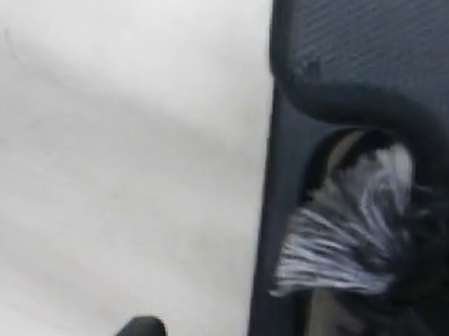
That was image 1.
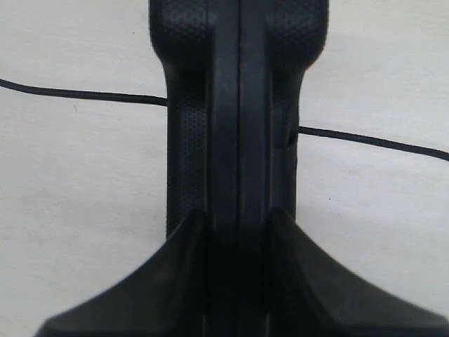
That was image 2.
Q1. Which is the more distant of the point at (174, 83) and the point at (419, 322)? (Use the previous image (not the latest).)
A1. the point at (174, 83)

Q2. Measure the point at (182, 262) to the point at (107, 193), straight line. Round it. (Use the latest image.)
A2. roughly 26 centimeters

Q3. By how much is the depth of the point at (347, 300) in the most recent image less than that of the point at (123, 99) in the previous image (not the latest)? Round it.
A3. 17 centimeters

